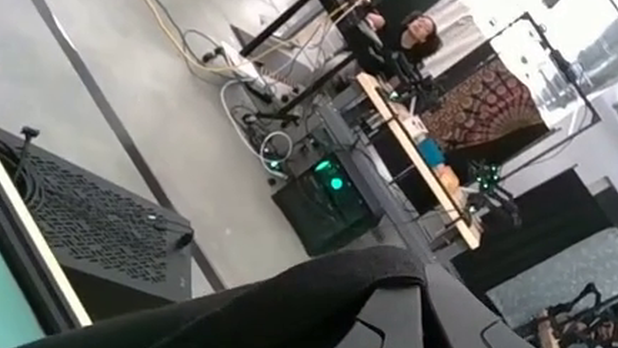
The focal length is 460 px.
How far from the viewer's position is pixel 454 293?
0.082 m

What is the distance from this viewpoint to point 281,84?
155.16 inches

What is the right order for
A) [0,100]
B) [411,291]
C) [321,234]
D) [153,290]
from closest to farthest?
[411,291] → [153,290] → [0,100] → [321,234]

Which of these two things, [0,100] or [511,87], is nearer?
[0,100]

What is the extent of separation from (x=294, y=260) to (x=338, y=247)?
314 millimetres

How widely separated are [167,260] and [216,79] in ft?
9.205

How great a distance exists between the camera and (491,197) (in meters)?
3.416

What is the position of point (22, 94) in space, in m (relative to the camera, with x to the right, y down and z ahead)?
(-1.188, -0.325, 2.095)

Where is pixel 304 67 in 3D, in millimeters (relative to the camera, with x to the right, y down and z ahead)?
(-21, -871, 3892)

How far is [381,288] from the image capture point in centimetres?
8.6

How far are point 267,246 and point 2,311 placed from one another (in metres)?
2.365

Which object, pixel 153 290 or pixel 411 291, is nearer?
pixel 411 291

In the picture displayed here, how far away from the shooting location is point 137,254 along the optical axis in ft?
3.226

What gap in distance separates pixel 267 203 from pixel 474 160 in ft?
5.330

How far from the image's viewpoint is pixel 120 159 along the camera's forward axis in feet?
7.563

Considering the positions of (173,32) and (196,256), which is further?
(173,32)

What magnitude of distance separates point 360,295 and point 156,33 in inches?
141.38

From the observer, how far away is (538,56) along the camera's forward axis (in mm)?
3498

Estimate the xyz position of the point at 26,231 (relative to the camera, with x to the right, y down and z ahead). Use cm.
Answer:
(-27.2, 5.7, 47.7)

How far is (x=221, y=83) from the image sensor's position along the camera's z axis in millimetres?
3713

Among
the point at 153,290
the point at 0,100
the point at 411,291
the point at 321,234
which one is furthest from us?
the point at 321,234

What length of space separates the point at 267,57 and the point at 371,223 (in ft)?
6.004

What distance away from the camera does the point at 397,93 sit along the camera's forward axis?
3.363 meters
